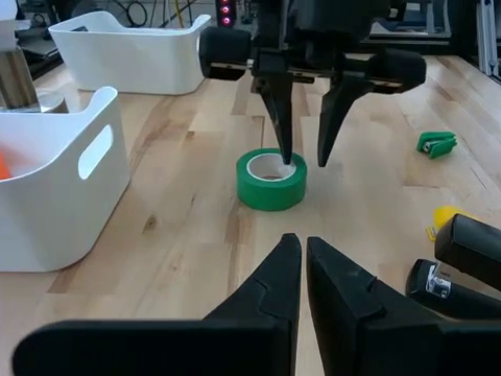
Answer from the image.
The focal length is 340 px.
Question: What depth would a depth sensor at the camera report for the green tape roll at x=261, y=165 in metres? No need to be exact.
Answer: About 0.31 meters

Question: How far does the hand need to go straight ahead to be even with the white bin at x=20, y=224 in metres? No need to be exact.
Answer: About 0.08 meters

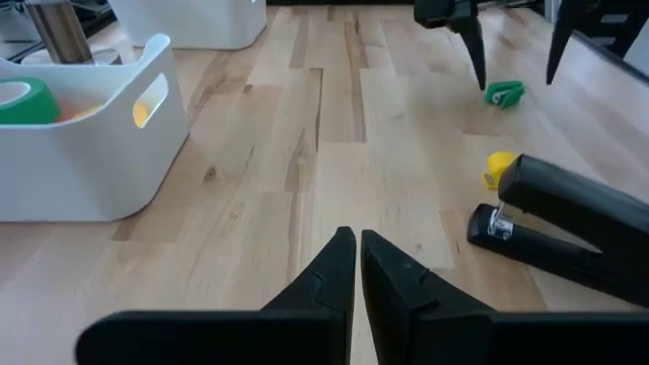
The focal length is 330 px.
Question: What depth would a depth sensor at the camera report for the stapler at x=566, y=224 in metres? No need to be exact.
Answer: About 0.18 meters

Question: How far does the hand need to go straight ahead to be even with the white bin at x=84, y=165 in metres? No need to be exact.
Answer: About 0.08 meters

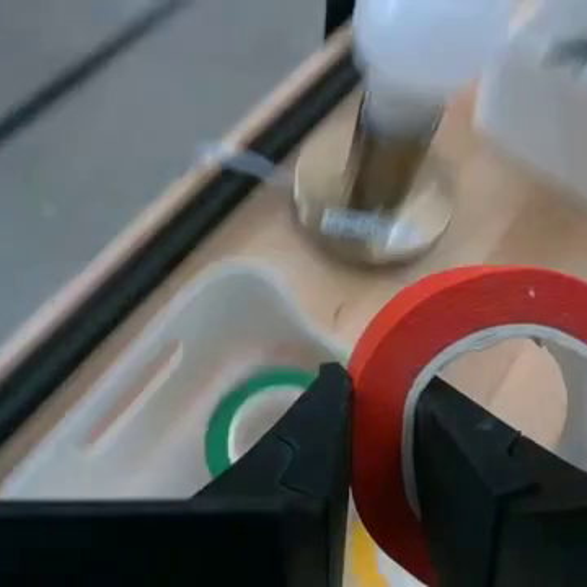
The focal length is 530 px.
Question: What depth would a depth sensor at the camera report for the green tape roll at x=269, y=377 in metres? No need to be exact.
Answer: About 0.23 meters

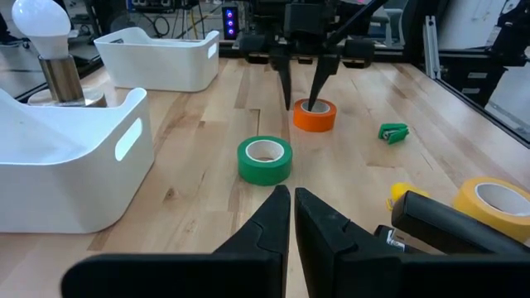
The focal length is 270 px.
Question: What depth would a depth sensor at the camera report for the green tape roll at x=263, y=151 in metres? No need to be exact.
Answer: About 0.32 meters

